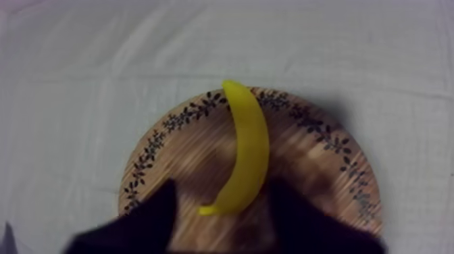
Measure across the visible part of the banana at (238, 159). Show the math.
Actual span ≈ 12.7 cm
Edges: (228, 213), (251, 93)
Apparent span = √((251 − 228)² + (213 − 93)²) = 122 px
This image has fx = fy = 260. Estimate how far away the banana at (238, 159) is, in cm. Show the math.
Distance = focal length × actual span ÷ apparent span = 260 × 12.7 ÷ 122 = 27.1 cm
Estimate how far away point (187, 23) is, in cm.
32.8
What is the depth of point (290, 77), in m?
0.289
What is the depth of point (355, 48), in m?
0.279
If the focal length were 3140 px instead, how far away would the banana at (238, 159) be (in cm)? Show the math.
Distance = focal length × actual span ÷ apparent span = 3140 × 12.7 ÷ 122 = 326.9 cm
